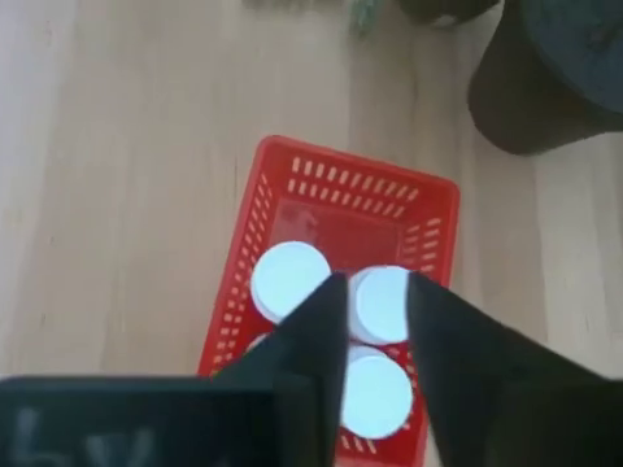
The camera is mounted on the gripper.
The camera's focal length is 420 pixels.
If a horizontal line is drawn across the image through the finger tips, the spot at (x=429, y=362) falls below it.
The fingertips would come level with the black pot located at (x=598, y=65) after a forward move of 15.6 cm.
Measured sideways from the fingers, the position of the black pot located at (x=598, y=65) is 13.7 cm to the right.
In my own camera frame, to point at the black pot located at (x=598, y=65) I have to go up.
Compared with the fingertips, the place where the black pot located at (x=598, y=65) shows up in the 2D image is higher.
